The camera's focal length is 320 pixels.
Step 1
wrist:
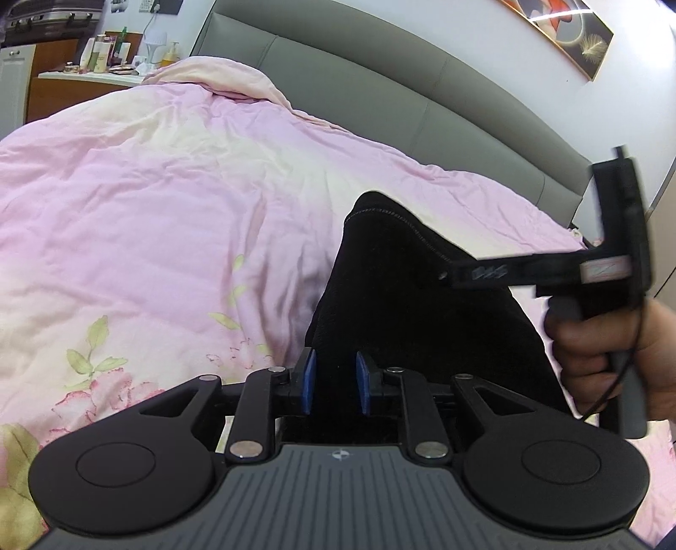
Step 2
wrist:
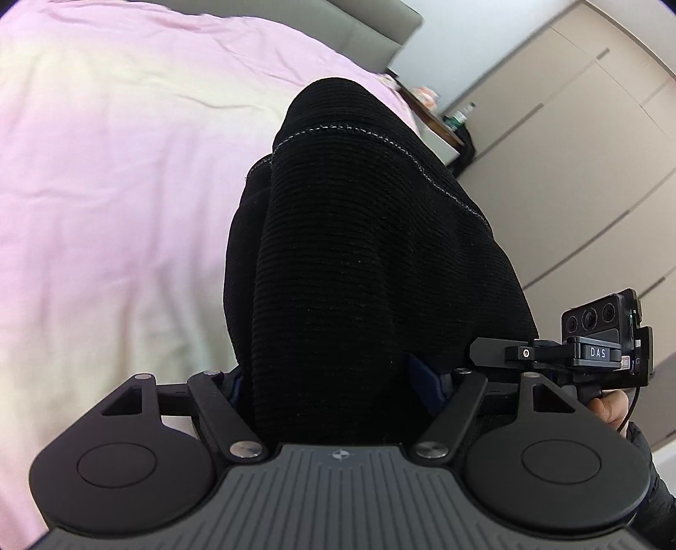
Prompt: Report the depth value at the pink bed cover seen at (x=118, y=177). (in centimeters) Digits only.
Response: 23.9

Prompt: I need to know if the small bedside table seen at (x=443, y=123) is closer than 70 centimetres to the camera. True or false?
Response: false

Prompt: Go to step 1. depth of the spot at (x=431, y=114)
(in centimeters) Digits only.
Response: 101.6

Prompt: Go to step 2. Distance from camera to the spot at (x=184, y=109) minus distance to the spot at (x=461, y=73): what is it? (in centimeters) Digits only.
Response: -113.1

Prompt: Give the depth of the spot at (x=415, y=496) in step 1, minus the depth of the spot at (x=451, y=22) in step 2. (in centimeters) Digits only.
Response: -110.4

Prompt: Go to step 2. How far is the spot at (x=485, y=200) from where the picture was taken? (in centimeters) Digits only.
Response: 172.5

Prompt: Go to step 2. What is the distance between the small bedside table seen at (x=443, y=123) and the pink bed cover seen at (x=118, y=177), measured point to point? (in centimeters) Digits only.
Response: 167.2

